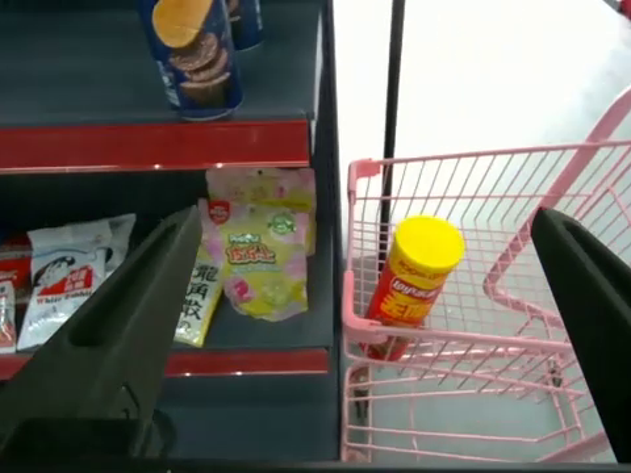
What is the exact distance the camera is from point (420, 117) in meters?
2.136

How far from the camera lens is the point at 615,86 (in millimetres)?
2245

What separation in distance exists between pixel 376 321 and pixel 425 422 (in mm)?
798

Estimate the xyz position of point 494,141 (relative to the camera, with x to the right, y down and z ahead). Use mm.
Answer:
(837, -445, 1977)

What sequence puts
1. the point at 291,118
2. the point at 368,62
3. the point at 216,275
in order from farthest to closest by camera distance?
1. the point at 368,62
2. the point at 216,275
3. the point at 291,118

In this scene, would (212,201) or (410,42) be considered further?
(410,42)

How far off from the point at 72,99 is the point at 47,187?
49.9cm

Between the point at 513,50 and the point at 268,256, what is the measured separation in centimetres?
251.1

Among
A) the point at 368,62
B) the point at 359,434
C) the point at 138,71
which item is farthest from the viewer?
the point at 368,62

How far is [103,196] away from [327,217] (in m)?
0.440

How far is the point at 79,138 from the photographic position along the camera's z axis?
1.288ft

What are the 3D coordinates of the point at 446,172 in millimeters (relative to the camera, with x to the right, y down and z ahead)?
(538, -262, 1754)

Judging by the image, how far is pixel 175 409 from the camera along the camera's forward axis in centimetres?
104.6

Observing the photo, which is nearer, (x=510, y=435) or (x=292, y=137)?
(x=292, y=137)

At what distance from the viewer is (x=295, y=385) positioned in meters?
1.053

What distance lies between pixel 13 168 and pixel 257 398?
80.0 cm

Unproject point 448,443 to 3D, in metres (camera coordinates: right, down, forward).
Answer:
(0.341, 0.531, 1.086)

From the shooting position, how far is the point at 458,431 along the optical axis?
1.103 meters

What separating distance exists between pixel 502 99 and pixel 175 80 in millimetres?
2219

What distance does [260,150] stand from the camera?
0.389 m

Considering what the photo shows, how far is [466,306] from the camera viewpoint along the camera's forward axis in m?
1.217

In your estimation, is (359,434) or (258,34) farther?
(359,434)

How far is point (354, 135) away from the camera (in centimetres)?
202.0
